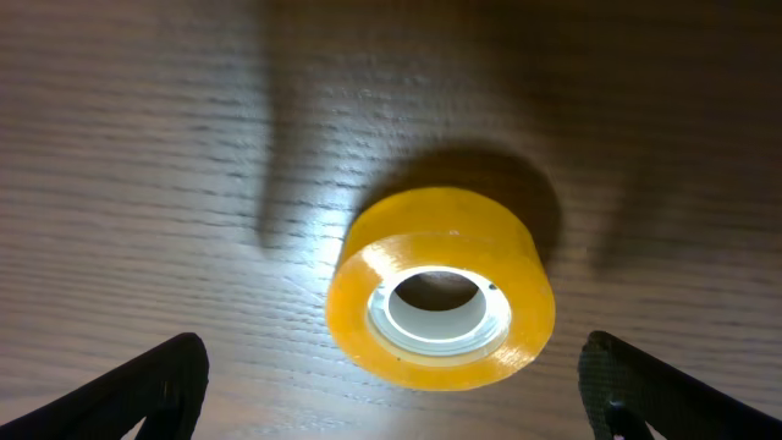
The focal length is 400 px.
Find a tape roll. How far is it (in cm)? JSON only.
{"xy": [433, 230], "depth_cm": 8.5}
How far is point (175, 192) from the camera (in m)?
0.104
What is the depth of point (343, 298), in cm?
9.5
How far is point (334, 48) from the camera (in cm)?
8.3
